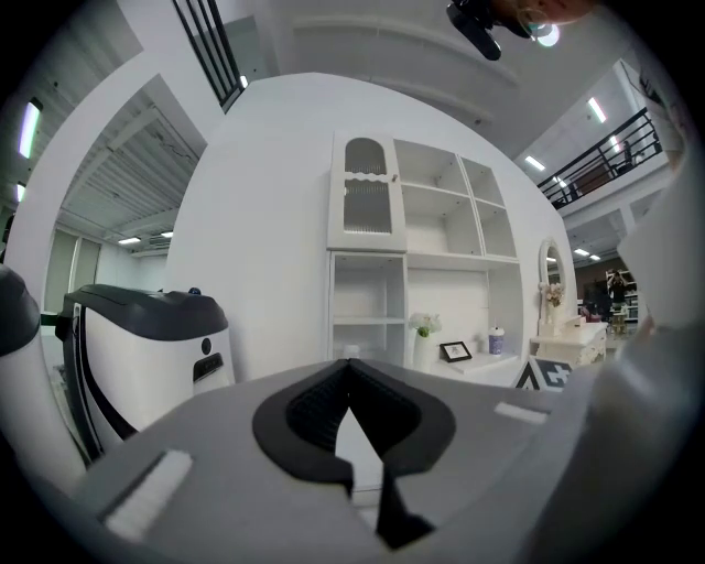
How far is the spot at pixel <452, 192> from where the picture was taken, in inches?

26.6in from the camera.

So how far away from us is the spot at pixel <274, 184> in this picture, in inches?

Close to 34.3in.

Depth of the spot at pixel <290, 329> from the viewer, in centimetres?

That's 76.4cm.

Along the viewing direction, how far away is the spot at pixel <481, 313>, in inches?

33.8in from the camera.

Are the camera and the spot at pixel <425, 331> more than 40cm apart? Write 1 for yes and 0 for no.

1

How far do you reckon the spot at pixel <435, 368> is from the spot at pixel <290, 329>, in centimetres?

About 71.7cm apart.

